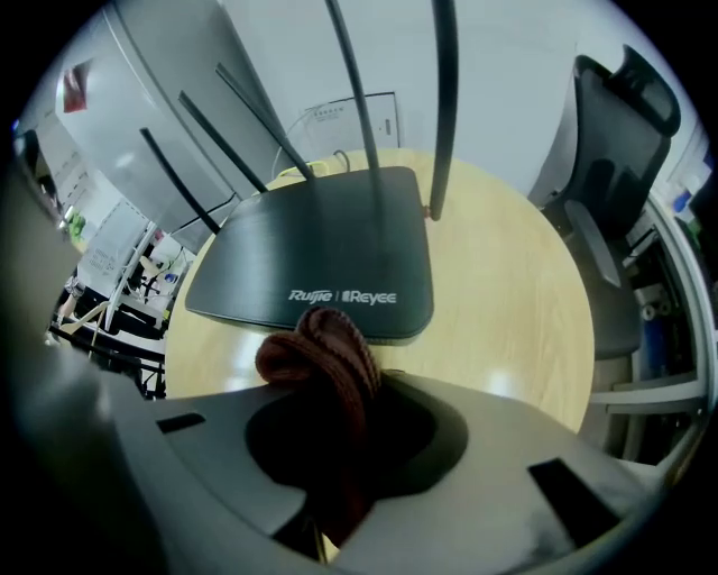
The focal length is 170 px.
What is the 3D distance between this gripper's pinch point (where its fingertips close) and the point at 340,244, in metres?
0.087

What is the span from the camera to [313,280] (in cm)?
11.2

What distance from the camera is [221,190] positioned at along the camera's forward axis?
1.244 ft

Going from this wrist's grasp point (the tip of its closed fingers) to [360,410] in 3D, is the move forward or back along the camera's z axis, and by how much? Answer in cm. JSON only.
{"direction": "back", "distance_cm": 3.0}

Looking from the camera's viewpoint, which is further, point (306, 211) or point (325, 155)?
point (325, 155)

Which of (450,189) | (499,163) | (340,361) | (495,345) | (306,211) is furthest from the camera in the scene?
(499,163)

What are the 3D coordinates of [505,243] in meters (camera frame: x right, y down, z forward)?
(0.154, -0.042, 0.143)

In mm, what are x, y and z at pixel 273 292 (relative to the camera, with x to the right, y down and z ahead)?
(-64, 7, 116)

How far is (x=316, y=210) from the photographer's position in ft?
0.489

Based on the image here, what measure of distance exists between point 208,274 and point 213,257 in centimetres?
2.3

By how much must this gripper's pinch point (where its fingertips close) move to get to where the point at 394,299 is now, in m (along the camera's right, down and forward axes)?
(0.029, -0.042, 0.000)

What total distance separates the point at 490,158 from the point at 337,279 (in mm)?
643

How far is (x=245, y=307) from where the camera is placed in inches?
4.59

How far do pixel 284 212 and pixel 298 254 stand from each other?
66 mm

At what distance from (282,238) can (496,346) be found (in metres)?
0.197

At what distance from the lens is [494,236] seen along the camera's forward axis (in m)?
0.148

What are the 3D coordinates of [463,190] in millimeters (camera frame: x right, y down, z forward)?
(138, -123, 187)

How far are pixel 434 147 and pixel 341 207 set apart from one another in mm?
518

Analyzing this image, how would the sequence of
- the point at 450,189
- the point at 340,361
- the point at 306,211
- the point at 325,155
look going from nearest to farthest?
the point at 340,361, the point at 306,211, the point at 450,189, the point at 325,155

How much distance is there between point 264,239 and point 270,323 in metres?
0.086

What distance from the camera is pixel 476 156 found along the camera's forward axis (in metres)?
0.396

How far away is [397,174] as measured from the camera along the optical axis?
0.147 m

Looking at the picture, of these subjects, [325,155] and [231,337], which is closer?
[231,337]

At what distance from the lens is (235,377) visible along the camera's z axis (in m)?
0.132

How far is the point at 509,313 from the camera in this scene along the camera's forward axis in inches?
4.39

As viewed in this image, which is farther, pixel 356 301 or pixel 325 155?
pixel 325 155

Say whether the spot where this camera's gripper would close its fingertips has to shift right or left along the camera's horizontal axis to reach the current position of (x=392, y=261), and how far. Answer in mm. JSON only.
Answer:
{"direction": "right", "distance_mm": 30}
